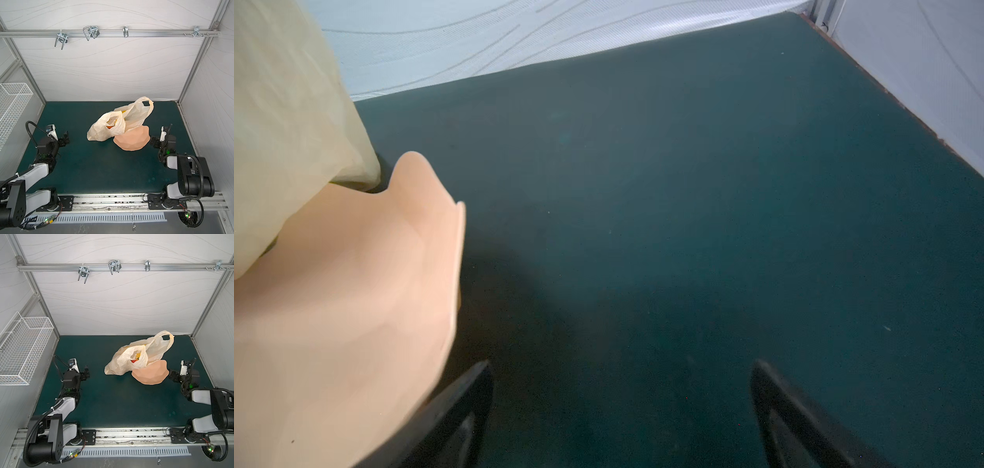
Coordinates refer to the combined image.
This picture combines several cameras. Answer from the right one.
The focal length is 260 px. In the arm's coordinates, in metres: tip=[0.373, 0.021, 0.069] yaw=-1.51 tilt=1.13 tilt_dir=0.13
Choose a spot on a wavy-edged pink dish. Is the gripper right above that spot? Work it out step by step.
Wavy-edged pink dish: pixel (335, 303)
Where the gripper would land: (627, 403)
Gap right in the image ≈ -0.211 m
Gap up in the image ≈ 0.060 m
Image right, in the arm's axes = (cos(yaw), sin(yaw)) = (cos(-1.51), sin(-1.51)) = (0.061, -0.998)
Image up, in the arm's axes = (-sin(yaw), cos(yaw)) = (0.998, 0.061)
Move = gap right × image right + gap up × image up = -0.211 × (0.061, -0.998) + 0.060 × (0.998, 0.061) = (0.047, 0.214) m
New position = tip + move = (0.373, 0.021) + (0.047, 0.214) = (0.420, 0.235) m
Distance to move = √(0.047² + 0.214²) = 0.219 m
Lined up (within 0.02 m)? 0.219 ≥ 0.02, so no
